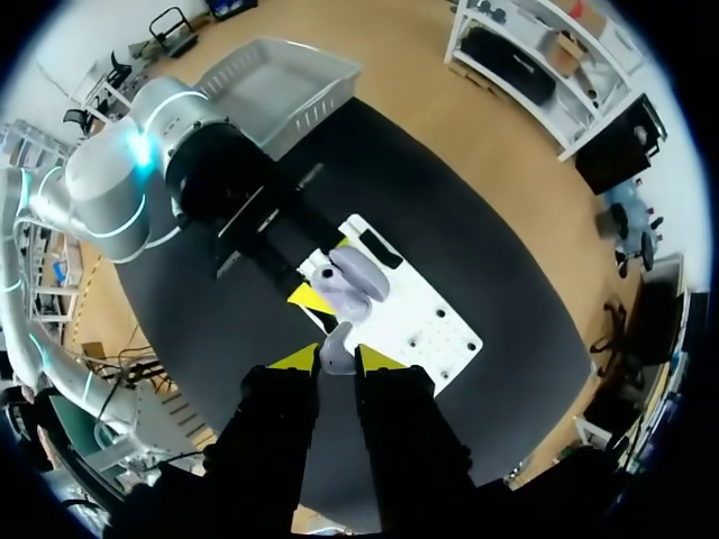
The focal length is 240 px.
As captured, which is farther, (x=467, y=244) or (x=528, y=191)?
(x=528, y=191)

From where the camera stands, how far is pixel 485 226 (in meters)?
0.35

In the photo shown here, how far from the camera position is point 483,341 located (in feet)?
1.07

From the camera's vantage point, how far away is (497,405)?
0.31 meters

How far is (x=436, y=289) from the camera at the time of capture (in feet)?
1.13

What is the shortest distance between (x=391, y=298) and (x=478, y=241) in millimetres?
173

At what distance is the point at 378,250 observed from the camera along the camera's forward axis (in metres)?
0.33

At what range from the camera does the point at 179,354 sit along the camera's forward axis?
356mm

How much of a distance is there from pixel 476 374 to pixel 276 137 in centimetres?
50.3

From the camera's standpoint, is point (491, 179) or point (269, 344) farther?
point (491, 179)

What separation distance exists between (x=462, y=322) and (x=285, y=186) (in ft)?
1.02

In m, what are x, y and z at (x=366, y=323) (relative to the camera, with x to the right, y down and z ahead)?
(0.031, 0.091, 0.337)

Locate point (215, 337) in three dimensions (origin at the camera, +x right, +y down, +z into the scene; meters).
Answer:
(-0.227, 0.132, 0.355)

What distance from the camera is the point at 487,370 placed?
321mm

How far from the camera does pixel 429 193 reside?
0.36 m

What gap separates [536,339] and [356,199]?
0.42 meters

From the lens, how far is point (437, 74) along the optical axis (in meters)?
1.24

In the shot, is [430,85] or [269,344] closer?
[269,344]

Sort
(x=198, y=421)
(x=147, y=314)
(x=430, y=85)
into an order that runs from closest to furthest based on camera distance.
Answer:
1. (x=147, y=314)
2. (x=198, y=421)
3. (x=430, y=85)

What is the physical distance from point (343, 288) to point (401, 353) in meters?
0.22

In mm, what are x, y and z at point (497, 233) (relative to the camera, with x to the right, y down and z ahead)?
(259, -49, 347)

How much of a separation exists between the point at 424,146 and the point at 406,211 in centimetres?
13.7

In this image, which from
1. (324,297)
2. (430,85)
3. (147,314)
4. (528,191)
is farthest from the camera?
(430,85)
